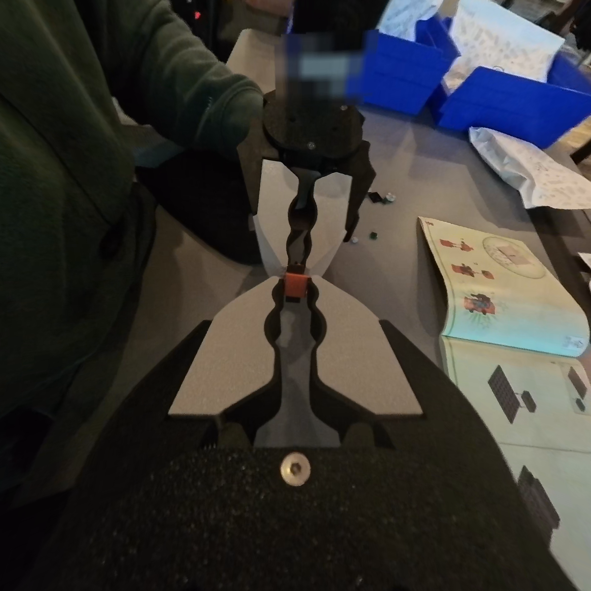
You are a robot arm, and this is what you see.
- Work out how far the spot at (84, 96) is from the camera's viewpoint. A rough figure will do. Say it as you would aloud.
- seventeen centimetres
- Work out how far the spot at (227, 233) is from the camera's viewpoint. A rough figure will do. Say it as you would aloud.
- twenty-seven centimetres
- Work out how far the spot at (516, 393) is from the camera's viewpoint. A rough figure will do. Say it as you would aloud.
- twenty-six centimetres
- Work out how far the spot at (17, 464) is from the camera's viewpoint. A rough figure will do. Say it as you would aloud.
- eighteen centimetres
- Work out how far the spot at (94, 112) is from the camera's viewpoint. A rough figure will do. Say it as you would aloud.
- eighteen centimetres
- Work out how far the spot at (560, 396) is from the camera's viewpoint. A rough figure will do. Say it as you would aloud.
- twenty-seven centimetres
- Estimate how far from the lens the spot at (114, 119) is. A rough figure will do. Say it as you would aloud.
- twenty-two centimetres
